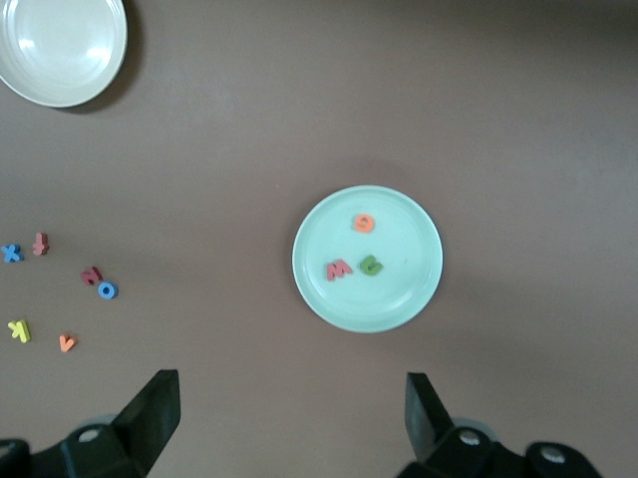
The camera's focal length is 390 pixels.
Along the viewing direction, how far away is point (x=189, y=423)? 60.6 centimeters
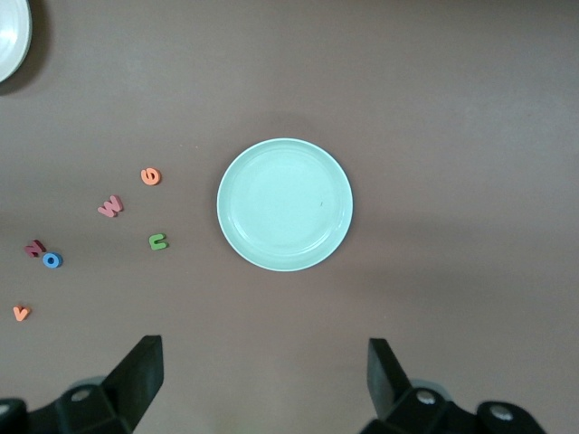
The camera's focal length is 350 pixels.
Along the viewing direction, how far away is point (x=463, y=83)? 49.8 centimeters
